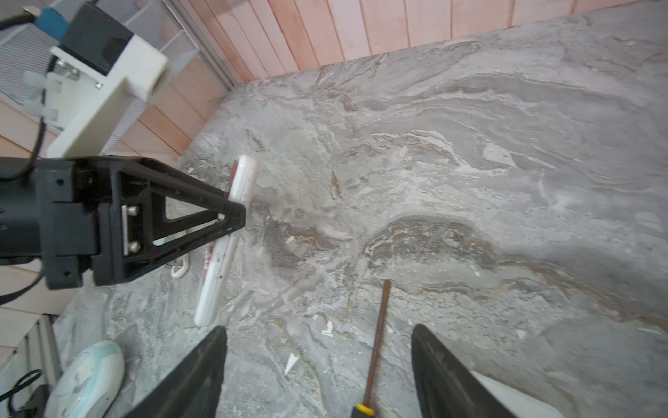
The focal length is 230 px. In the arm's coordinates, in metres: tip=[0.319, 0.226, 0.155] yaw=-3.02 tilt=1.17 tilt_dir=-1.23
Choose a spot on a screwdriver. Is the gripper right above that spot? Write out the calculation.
Screwdriver: at (378, 336)
Spot straight below the gripper: (391, 366)
Offset right in the image ≈ -0.008 m
Offset up in the image ≈ 0.021 m
Image right, in the arm's axes = (cos(yaw), sin(yaw)) = (cos(-3.02), sin(-3.02)) = (-0.993, -0.121)
Image up, in the arm's axes = (-sin(yaw), cos(yaw)) = (0.121, -0.993)
Move = offset right × image right + offset up × image up = -0.008 × (-0.993, -0.121) + 0.021 × (0.121, -0.993) = (0.010, -0.020) m
Goal = tip + move = (0.319, 0.226) + (0.010, -0.020) = (0.329, 0.206) m
Distance to move = √(0.010² + (-0.020)²) = 0.022 m
Lined up (within 0.02 m)? 0.022 ≥ 0.02, so no
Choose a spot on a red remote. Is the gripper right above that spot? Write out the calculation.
Red remote: at (220, 253)
Spot straight below the gripper: (391, 366)
Offset right in the image ≈ -0.092 m
Offset up in the image ≈ 0.066 m
Image right, in the arm's axes = (cos(yaw), sin(yaw)) = (cos(-3.02), sin(-3.02)) = (-0.993, -0.121)
Image up, in the arm's axes = (-sin(yaw), cos(yaw)) = (0.121, -0.993)
Move = offset right × image right + offset up × image up = -0.092 × (-0.993, -0.121) + 0.066 × (0.121, -0.993) = (0.099, -0.054) m
Goal = tip + move = (0.319, 0.226) + (0.099, -0.054) = (0.418, 0.172) m
Distance to move = √(0.099² + (-0.054)²) = 0.113 m
Lined up (within 0.02 m)? 0.113 ≥ 0.02, so no
